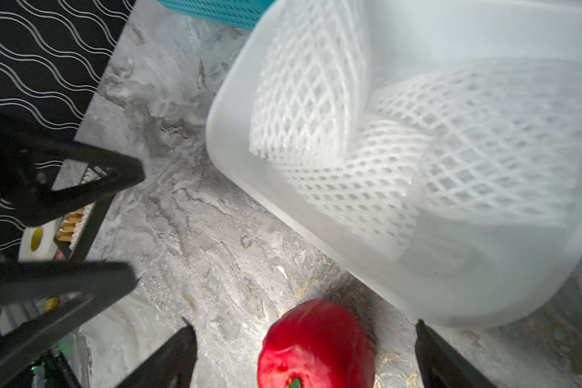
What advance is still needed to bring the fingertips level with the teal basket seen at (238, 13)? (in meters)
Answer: 0.283 m more.
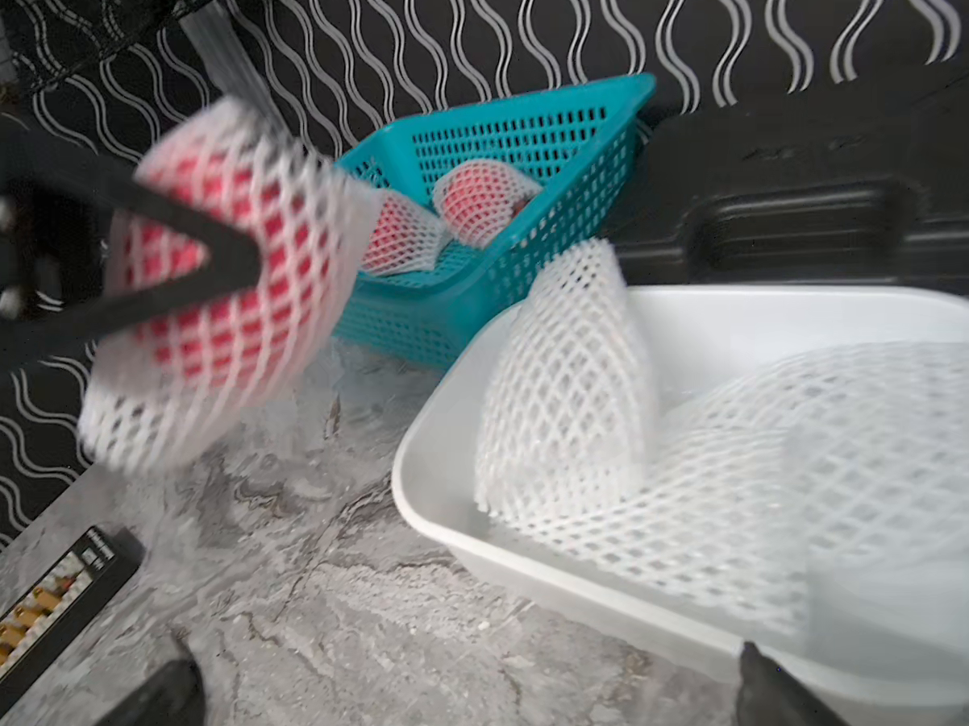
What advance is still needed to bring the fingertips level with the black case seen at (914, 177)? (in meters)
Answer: 0.222 m more.
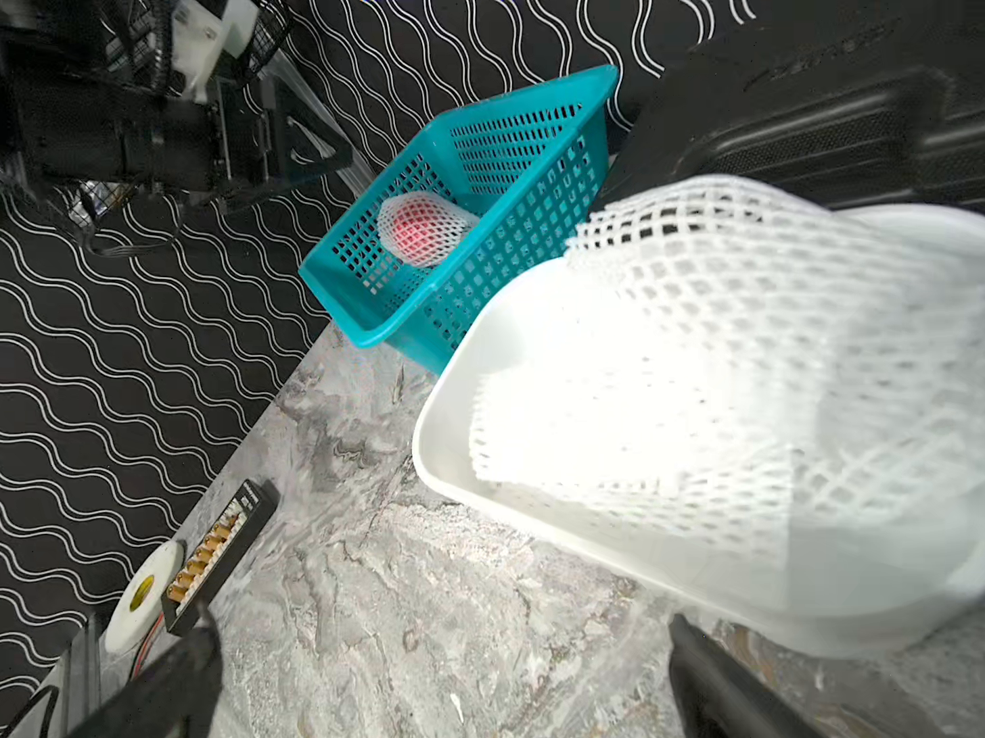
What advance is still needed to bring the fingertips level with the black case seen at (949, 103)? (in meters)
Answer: 0.155 m more.
